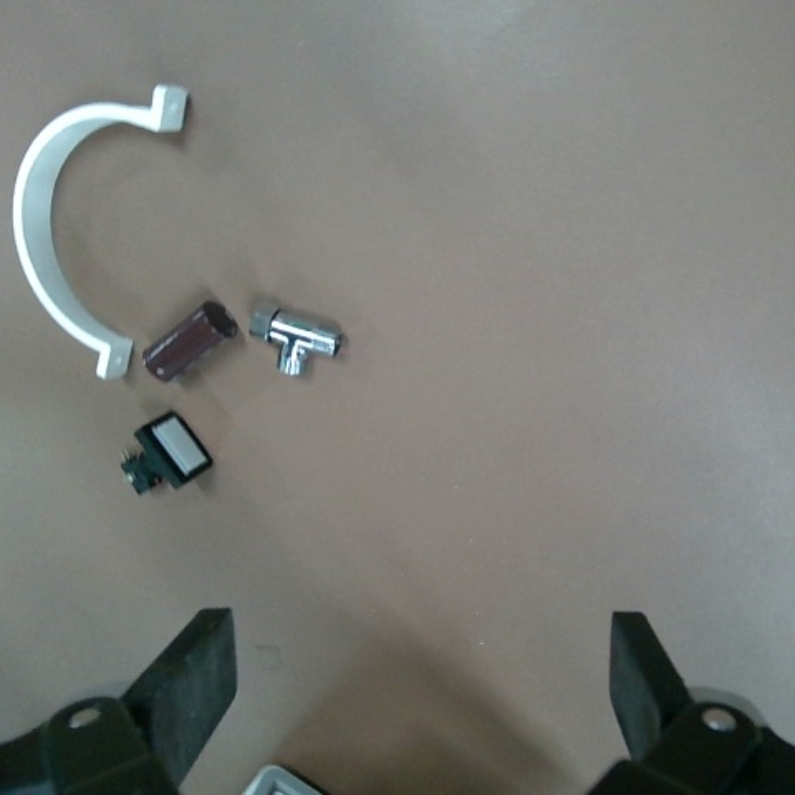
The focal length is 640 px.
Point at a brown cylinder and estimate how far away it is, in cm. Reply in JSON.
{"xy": [189, 340], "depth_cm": 42.7}
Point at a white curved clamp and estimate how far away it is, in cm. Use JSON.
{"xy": [45, 249], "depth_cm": 44.4}
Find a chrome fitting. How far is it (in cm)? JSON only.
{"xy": [293, 335], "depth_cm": 42.0}
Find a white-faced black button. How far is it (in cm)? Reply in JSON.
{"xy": [173, 451], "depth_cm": 45.0}
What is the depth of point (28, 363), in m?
0.479
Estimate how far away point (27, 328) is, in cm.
47.2
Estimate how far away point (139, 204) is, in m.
0.432
